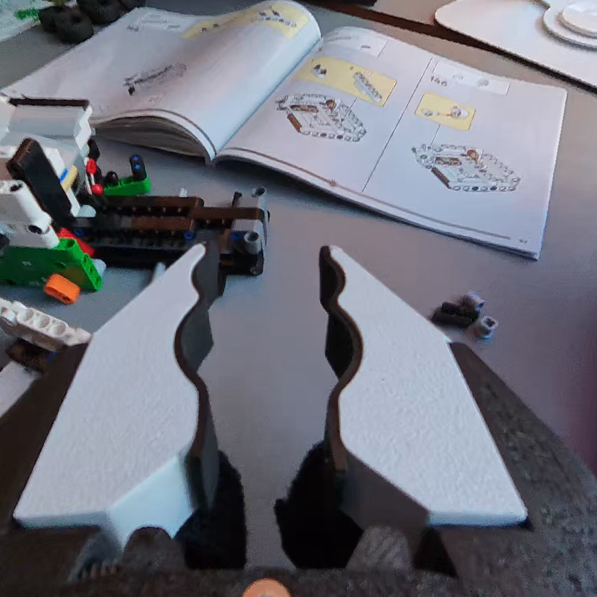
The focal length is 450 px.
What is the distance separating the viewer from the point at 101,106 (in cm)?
31.3

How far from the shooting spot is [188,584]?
0.168 feet

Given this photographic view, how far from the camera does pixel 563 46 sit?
1.199 feet

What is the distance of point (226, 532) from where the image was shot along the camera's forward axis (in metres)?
0.156

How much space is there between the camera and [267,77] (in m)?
0.315

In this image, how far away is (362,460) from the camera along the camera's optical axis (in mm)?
70

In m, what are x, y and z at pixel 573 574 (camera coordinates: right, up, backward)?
(0.034, -0.034, -0.058)

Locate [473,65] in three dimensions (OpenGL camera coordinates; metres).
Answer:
(0.134, 0.181, -0.357)

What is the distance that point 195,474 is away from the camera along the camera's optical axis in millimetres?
70

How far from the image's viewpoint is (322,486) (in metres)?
0.167

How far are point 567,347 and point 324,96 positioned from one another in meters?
0.207

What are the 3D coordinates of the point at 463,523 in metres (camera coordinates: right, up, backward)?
(0.022, -0.031, -0.064)

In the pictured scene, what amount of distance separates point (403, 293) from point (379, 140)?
0.116 m

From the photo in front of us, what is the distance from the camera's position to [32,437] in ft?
0.235
